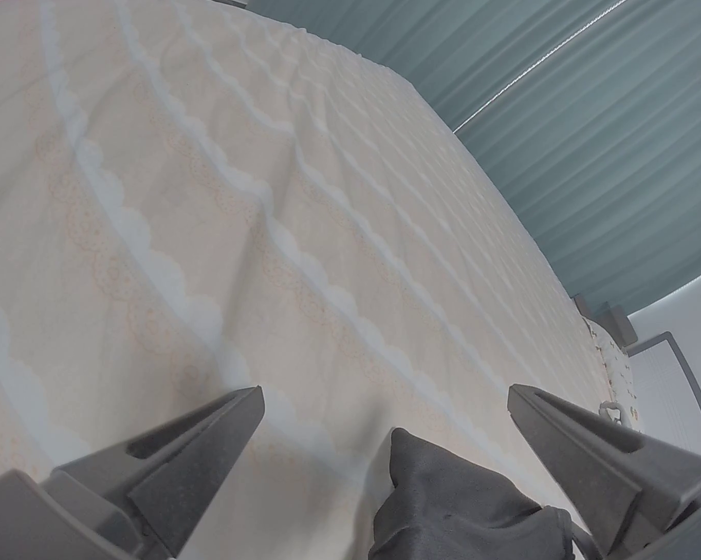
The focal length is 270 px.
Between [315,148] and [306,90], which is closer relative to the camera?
[315,148]

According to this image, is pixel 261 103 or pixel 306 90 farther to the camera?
pixel 306 90

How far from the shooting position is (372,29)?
1096 millimetres

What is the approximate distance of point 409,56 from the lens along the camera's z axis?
110.9cm

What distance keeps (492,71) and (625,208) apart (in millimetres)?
1063

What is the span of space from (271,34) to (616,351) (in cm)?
180.5

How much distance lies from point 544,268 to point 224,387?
44.55 inches

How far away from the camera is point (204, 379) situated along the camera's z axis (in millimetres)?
103

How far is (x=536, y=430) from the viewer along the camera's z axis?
64mm

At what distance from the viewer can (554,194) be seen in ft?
3.801

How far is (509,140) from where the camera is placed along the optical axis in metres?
1.130

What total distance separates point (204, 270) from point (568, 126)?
1.611 meters

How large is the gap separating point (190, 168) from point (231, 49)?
0.208 m

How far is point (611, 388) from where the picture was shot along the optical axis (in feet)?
2.553

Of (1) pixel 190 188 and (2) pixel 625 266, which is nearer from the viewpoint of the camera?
(1) pixel 190 188

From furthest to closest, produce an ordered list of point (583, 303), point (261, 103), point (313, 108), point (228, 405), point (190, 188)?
point (583, 303), point (313, 108), point (261, 103), point (190, 188), point (228, 405)

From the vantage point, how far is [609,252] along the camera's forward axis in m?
1.150

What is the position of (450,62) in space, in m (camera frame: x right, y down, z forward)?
(0.487, -1.115, 1.040)

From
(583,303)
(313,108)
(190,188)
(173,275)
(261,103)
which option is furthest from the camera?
(583,303)

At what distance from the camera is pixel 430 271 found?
10.43 inches

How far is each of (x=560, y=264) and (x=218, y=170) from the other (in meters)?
1.817

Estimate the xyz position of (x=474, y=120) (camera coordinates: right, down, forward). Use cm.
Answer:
(63.4, -83.7, 115.9)

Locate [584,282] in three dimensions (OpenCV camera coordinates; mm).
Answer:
(1494, 41, 1326)
